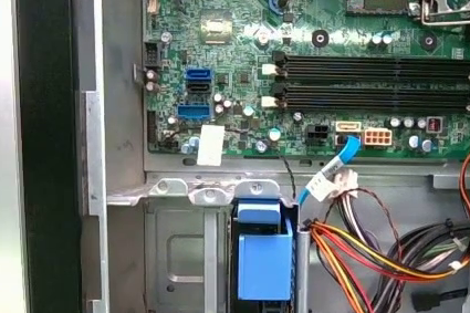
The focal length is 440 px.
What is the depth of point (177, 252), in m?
0.330
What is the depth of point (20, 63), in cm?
14.8
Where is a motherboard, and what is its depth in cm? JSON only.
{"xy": [292, 43], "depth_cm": 29.9}
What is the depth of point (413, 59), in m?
0.298
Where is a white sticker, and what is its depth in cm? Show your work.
Location: (212, 134)
Edges: (208, 165), (213, 125)
Apparent size = √((213 - 208)² + (165 - 125)²) = 40 px
True size ≈ 2.3 cm
Depth = focal length × true size / apparent size = 440 × 2.3 / 40 = 25.3 cm
